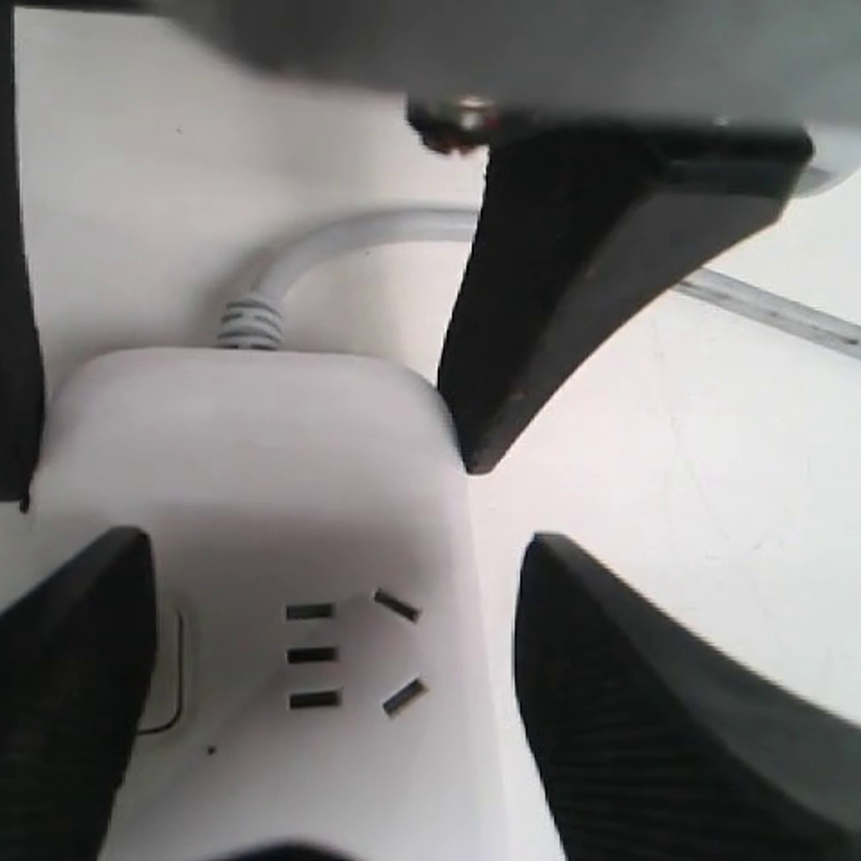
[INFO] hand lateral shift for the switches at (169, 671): 24mm to the left.
